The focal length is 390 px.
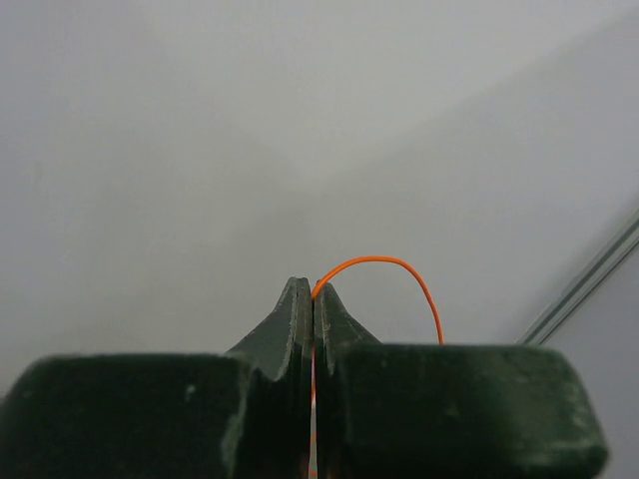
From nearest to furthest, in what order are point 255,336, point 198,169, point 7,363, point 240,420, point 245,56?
point 240,420
point 255,336
point 245,56
point 198,169
point 7,363

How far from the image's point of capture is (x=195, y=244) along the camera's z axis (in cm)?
43.1

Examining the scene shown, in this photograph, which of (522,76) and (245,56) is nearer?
(245,56)

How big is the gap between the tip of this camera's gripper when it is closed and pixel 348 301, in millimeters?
427

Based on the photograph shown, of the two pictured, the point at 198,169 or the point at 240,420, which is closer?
the point at 240,420

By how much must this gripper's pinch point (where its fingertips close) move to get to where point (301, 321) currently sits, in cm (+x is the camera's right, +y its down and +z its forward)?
(-0.2, 0.2, -4.8)

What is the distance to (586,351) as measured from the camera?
695mm

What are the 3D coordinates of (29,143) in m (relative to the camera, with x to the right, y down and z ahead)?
(-0.241, -0.081, 0.320)

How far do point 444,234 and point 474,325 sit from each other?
27.1 centimetres

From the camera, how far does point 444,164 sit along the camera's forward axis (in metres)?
0.45

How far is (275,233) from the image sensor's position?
17.74 inches

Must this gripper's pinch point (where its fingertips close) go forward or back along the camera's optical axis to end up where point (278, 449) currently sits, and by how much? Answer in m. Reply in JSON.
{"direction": "back", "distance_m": 0.092}

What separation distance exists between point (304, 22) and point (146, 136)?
16.7cm

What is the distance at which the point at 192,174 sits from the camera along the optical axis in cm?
37.7

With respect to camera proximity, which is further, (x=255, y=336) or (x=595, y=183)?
(x=595, y=183)

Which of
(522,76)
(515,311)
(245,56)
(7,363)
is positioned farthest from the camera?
(515,311)

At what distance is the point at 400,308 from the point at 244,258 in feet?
0.91

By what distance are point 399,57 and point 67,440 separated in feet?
1.28

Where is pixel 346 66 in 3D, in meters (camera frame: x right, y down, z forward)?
(0.024, -0.158, 0.352)

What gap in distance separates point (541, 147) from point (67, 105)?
501mm

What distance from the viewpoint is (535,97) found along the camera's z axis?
16.79 inches

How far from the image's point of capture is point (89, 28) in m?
0.28

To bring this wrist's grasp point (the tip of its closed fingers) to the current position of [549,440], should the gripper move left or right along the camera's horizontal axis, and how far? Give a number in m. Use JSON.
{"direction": "right", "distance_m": 0.021}

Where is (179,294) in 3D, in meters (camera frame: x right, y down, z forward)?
(-0.170, 0.064, 0.472)

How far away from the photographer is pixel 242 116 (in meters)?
0.36

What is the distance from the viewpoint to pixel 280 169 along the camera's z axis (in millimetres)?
401

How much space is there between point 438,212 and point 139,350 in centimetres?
43.2
